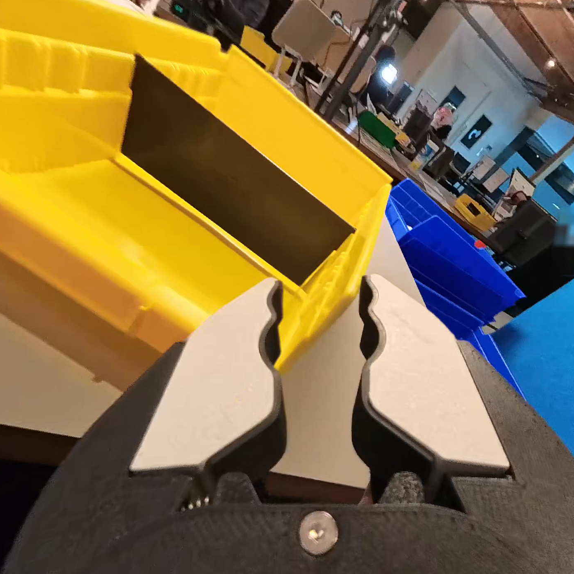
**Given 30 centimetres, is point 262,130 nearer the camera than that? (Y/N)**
N

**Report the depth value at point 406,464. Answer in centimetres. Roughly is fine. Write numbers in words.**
Six centimetres

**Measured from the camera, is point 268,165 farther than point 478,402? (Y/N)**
Y

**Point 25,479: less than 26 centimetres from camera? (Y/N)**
Y

